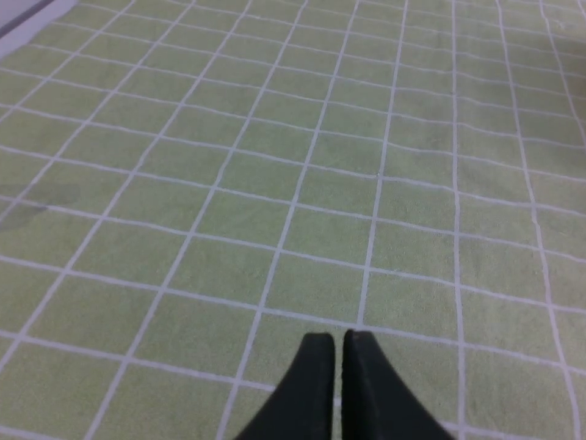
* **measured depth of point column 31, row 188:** 310 mm
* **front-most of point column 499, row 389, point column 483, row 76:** Point column 499, row 389
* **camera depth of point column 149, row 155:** 339 mm
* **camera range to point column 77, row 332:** 244 mm
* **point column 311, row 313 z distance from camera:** 261 mm
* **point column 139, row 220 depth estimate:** 298 mm
